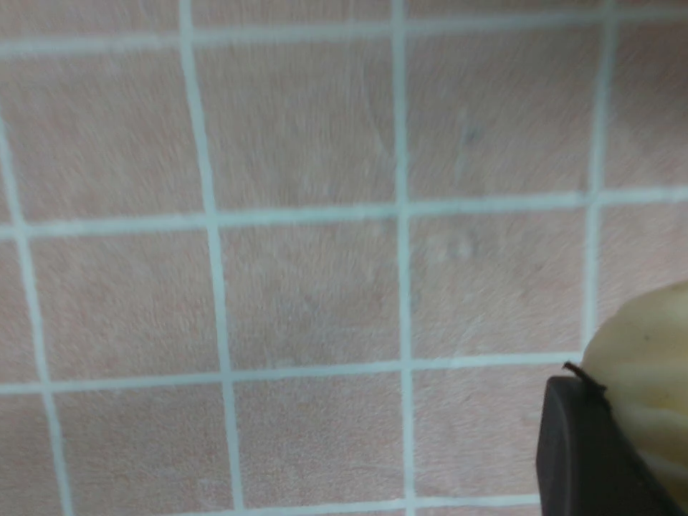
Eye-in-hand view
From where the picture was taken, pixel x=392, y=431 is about 16.3 centimetres away.
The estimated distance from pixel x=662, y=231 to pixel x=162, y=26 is 12.3 centimetres.
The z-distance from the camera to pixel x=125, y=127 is 14.9 centimetres.
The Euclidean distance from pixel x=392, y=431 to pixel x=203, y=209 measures 7.2 centimetres.
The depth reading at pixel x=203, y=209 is 15.3 centimetres.
